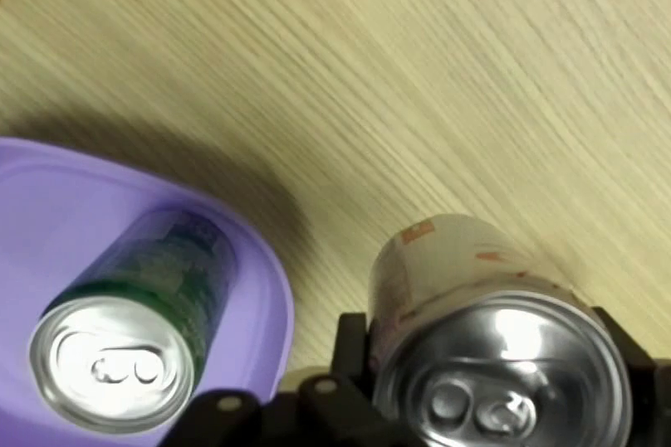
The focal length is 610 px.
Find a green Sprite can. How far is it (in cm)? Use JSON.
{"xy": [124, 333], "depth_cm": 19.7}
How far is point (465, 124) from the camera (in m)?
0.276
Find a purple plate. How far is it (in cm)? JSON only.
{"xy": [12, 207], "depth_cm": 28.6}
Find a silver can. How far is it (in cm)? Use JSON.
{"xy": [497, 361], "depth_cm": 12.9}
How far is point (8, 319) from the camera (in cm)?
31.2
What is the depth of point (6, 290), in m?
0.305
